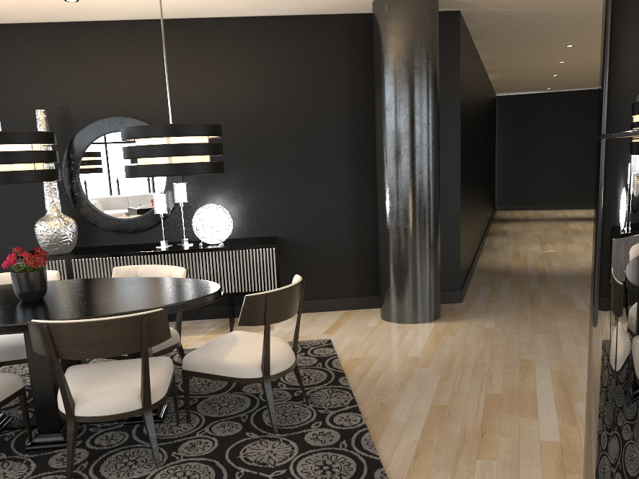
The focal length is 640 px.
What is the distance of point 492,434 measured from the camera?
3296mm

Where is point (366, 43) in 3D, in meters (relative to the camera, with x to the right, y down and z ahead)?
(0.43, -1.77, 5.94)

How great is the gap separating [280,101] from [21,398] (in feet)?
11.7

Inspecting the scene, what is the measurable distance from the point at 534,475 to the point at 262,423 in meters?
1.47

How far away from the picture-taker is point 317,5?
218 inches

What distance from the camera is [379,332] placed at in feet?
17.6

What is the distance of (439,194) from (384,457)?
301 cm

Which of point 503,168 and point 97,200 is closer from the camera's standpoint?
point 97,200

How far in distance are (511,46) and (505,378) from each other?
17.7 feet

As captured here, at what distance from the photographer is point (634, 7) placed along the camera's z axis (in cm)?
77

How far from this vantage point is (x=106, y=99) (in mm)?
5790

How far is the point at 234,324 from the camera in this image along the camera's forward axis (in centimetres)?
585

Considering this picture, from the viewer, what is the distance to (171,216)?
19.6 ft

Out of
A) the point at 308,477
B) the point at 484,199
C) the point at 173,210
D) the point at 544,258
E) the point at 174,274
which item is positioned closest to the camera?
the point at 308,477

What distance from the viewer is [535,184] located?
50.7 ft

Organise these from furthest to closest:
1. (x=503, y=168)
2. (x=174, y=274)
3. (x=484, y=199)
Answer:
(x=503, y=168)
(x=484, y=199)
(x=174, y=274)

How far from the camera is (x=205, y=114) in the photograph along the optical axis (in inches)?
232

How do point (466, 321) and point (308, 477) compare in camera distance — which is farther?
point (466, 321)

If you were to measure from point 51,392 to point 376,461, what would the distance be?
69.1 inches

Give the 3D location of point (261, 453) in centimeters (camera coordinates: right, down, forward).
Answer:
(-30, 109, 316)

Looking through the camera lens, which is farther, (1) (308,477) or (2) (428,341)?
(2) (428,341)

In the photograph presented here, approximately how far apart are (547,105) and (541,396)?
1270 cm

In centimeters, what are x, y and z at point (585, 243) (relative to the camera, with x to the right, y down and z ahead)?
(409, 7, 980)
